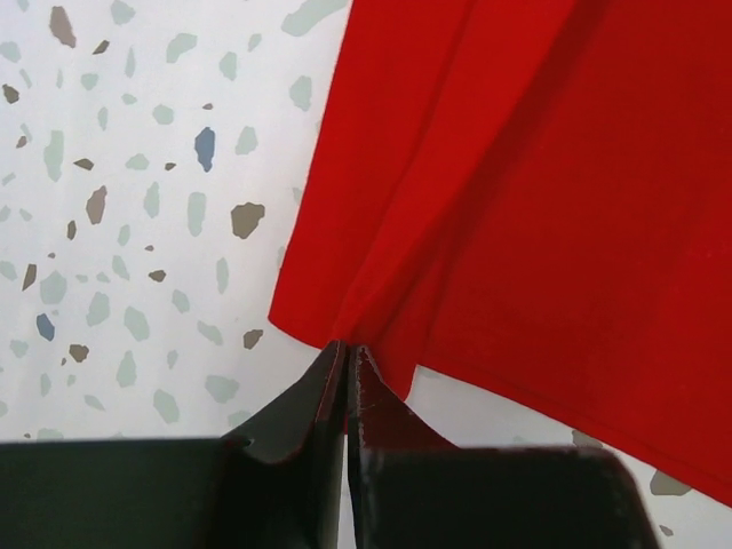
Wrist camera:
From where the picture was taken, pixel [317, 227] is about 8 inches away.
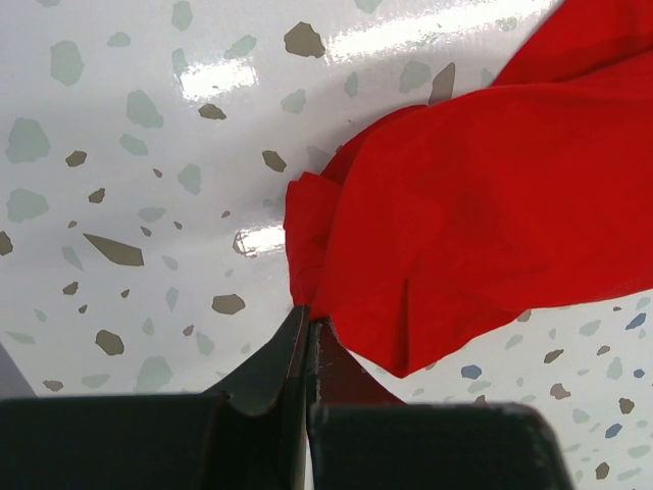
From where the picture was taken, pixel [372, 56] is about 8 inches away.
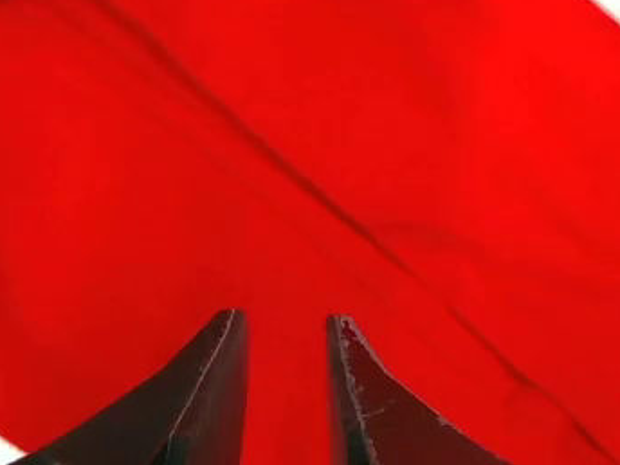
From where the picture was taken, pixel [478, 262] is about 10 inches away.
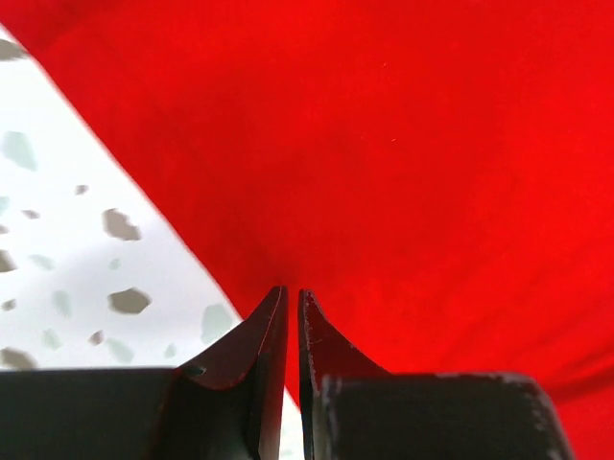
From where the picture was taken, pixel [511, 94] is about 5 inches away.
